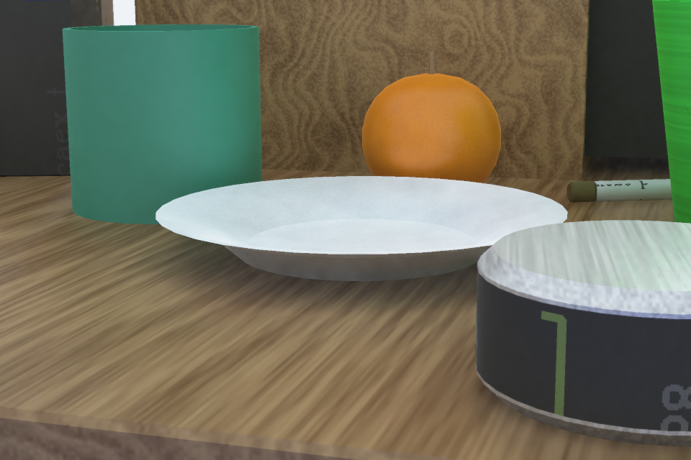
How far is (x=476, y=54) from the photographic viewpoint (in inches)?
23.73

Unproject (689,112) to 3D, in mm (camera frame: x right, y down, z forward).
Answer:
(131, -45, 443)

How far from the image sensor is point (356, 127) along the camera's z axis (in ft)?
2.058

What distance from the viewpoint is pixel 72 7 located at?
2.005 ft

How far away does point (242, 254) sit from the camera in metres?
0.411

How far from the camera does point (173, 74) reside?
48.6 centimetres

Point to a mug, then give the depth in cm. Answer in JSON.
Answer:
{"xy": [159, 115], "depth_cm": 48.8}

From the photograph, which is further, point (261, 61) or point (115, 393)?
point (261, 61)

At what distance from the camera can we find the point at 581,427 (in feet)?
0.849

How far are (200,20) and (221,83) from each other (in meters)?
0.153

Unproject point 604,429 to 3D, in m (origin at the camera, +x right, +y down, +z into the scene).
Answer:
(0.057, 0.044, 0.255)

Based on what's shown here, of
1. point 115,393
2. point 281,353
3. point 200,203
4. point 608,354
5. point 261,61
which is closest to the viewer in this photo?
point 608,354

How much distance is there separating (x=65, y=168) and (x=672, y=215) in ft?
1.036

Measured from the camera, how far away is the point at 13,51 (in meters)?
0.611

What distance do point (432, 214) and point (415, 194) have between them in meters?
0.019

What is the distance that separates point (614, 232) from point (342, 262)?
0.108 metres

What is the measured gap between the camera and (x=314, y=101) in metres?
0.631

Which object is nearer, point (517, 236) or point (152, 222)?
point (517, 236)
